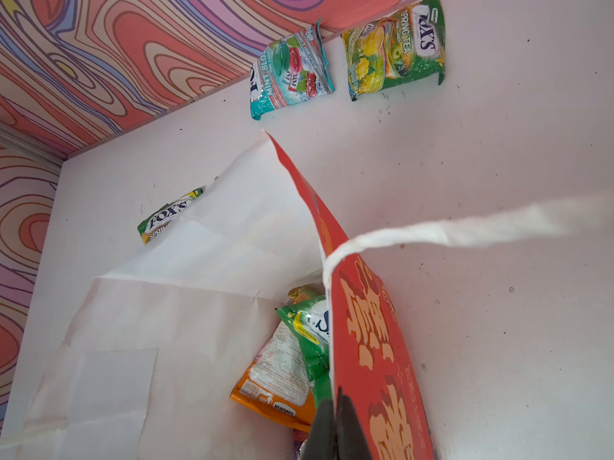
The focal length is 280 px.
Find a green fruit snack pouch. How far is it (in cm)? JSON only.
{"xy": [289, 77], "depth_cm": 46.9}
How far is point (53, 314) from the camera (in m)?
0.577
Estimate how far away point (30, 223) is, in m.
0.684
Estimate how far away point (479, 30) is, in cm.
40.5
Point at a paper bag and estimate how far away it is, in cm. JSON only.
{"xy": [222, 238], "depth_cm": 20.7}
